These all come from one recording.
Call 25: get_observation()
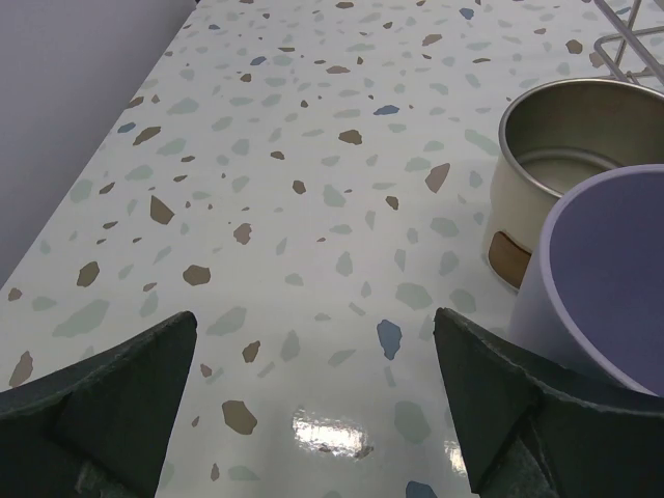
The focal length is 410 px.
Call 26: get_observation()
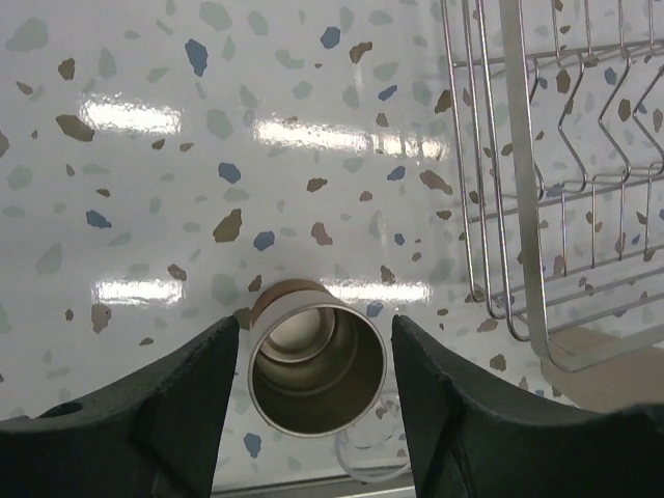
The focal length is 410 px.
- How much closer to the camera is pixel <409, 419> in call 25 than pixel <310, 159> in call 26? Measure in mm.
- 95 mm
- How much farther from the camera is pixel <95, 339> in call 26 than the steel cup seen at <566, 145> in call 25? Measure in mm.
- 56 mm
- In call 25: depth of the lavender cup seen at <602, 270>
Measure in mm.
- 148 mm
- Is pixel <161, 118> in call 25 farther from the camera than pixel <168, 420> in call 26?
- Yes
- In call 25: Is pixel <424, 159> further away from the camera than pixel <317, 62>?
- No
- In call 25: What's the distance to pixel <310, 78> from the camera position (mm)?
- 348 mm
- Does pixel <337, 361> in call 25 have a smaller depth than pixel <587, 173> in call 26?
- Yes
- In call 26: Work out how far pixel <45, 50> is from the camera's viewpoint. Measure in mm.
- 230 mm
